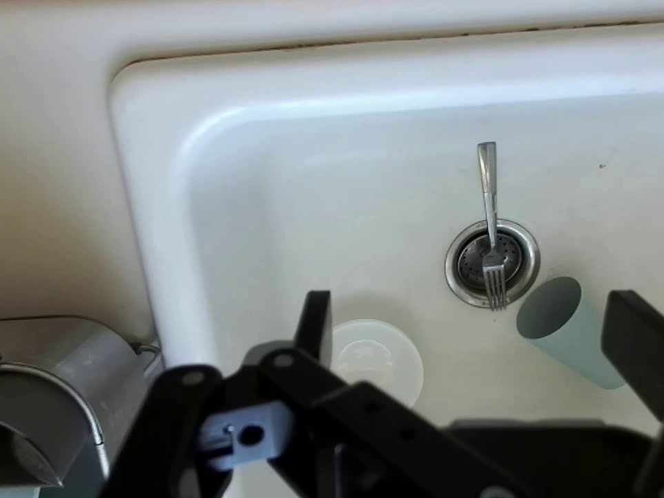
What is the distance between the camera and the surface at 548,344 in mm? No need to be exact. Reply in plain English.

Maybe 525 millimeters.

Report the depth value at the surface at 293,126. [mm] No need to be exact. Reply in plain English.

That's 527 millimeters.

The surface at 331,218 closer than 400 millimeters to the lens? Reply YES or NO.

NO.

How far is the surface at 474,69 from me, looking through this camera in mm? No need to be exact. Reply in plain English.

Depth: 344 millimeters.

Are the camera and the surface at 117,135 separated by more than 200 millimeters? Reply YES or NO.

YES.

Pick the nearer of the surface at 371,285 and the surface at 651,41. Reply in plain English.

I'd say the surface at 651,41.

